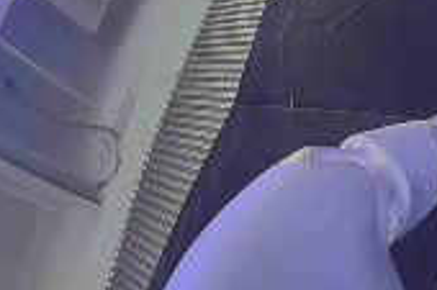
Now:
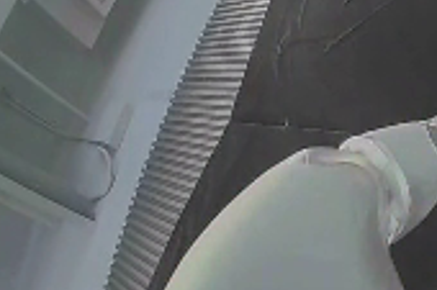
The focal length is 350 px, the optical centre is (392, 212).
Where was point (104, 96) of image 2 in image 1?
[107, 81]
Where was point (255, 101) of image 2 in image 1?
[260, 82]
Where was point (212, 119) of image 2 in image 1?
[216, 101]
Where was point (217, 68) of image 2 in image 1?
[220, 50]
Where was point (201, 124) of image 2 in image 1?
[206, 106]
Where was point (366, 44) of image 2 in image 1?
[370, 24]
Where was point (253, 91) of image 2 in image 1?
[257, 72]
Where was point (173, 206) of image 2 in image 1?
[179, 188]
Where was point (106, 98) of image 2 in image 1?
[110, 83]
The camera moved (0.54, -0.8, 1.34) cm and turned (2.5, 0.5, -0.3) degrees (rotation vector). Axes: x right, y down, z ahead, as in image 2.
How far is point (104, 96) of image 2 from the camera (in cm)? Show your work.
Match in image 1: (107, 81)
Lens distortion: too large to triangulate
Depth ≈ 139.8 cm
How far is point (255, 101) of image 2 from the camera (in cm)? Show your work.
Match in image 1: (260, 82)
Lens distortion: too large to triangulate
Depth ≈ 113.2 cm
